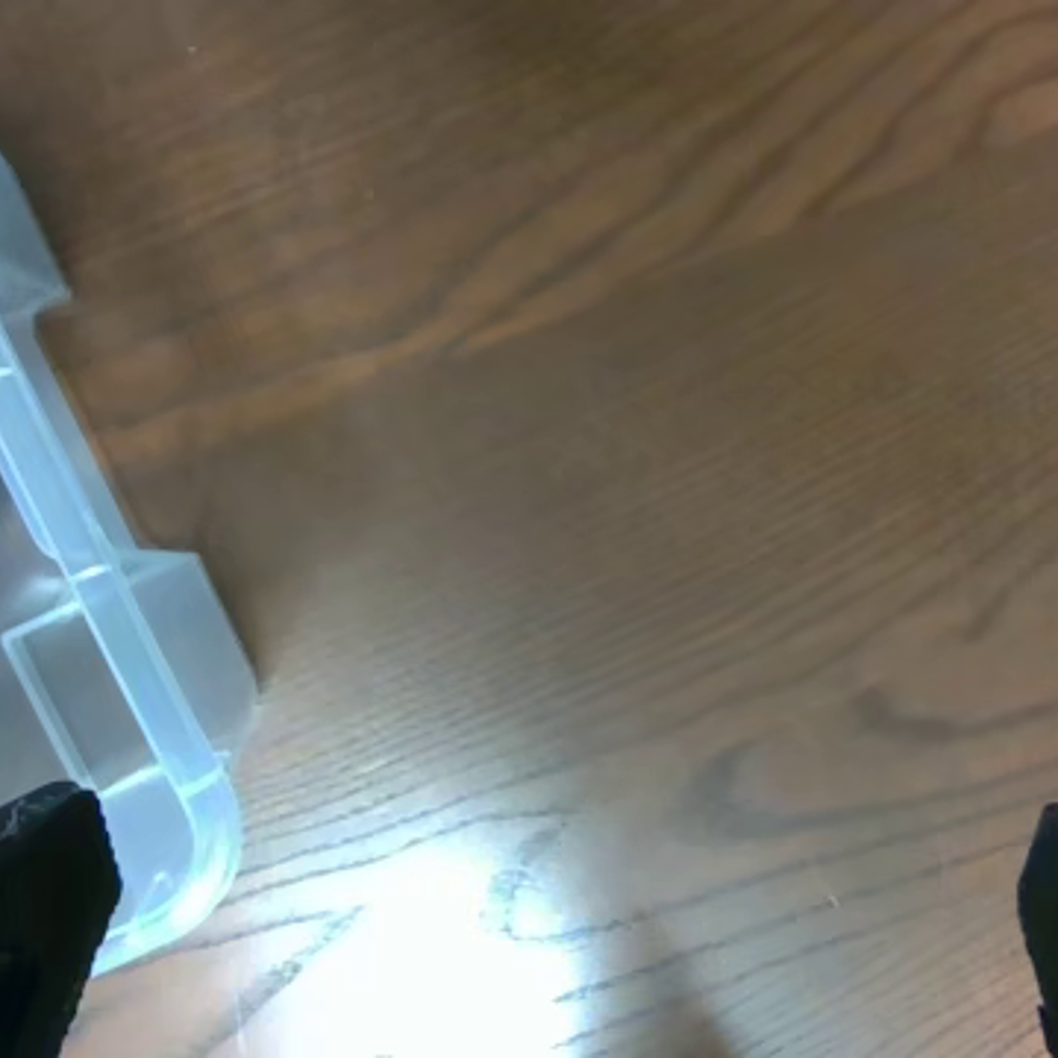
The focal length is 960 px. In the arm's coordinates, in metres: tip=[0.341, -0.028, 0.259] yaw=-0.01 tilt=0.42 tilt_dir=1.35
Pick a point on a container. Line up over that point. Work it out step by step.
Container: at (69, 662)
Going straight down, the gripper lands at: (491, 608)
Offset right in the image ≈ -0.153 m
Offset up in the image ≈ -0.020 m
Image right, in the arm's axes = (cos(yaw), sin(yaw)) = (cos(-0.01), sin(-0.01)) = (1.000, -0.010)
Image up, in the arm's axes = (-sin(yaw), cos(yaw)) = (0.010, 1.000)
Move = offset right · image right + offset up · image up = -0.153 · (1.000, -0.010) + (-0.020) · (0.010, 1.000) = (-0.153, -0.018) m
Goal = tip + move = (0.341, -0.028) + (-0.153, -0.018) = (0.188, -0.046) m
Distance to move = √((-0.153)² + (-0.018)²) = 0.154 m
Lined up before the move (within 0.02 m)? 0.154 ≥ 0.02, so no
